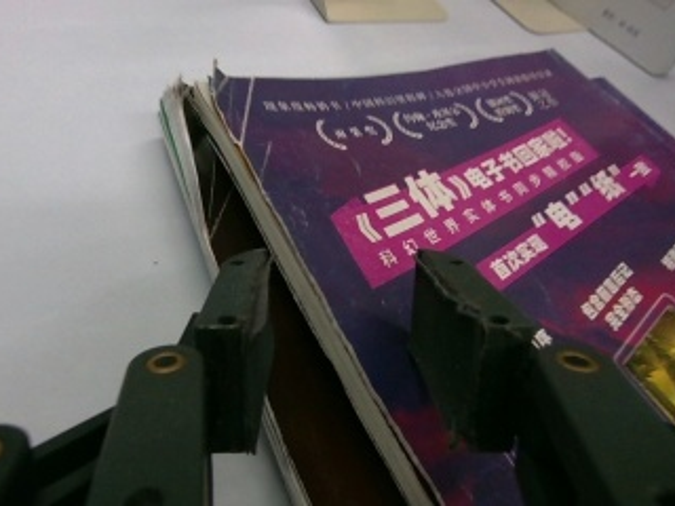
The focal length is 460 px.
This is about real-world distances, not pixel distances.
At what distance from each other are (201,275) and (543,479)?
105 millimetres

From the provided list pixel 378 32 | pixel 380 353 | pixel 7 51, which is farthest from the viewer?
pixel 378 32

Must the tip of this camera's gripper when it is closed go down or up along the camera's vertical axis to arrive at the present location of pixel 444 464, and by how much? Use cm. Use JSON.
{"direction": "down", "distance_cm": 3.7}

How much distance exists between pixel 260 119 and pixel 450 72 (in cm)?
9.8

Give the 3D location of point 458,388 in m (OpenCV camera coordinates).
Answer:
(0.020, 0.023, 0.078)

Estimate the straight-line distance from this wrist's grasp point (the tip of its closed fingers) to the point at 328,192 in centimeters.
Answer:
3.0

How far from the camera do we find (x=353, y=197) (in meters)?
0.134

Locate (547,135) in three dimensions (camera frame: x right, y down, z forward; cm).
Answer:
(8.4, -4.7, 18.9)

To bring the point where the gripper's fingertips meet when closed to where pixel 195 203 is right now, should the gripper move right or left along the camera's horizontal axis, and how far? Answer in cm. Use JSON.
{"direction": "left", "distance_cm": 4.4}

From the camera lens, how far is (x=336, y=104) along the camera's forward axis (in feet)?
0.524

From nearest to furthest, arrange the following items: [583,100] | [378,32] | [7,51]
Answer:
[7,51] → [583,100] → [378,32]

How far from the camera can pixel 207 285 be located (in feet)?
0.450

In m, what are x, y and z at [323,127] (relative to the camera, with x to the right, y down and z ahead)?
(-0.005, -0.041, 0.149)

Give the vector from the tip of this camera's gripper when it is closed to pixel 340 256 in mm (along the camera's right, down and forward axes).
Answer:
(-1, -7, 5)

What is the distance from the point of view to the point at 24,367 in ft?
0.363

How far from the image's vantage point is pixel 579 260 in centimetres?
15.4

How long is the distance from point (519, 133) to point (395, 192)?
0.241ft

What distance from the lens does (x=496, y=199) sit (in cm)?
15.7

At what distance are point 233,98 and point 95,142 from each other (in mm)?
57

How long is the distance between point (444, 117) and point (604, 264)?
7.6cm

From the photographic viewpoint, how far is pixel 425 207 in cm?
14.3

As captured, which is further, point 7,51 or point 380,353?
point 7,51

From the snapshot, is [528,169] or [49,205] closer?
[49,205]

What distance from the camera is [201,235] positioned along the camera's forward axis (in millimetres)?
131

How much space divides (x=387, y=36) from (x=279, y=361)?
0.198 metres

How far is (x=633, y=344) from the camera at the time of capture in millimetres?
141
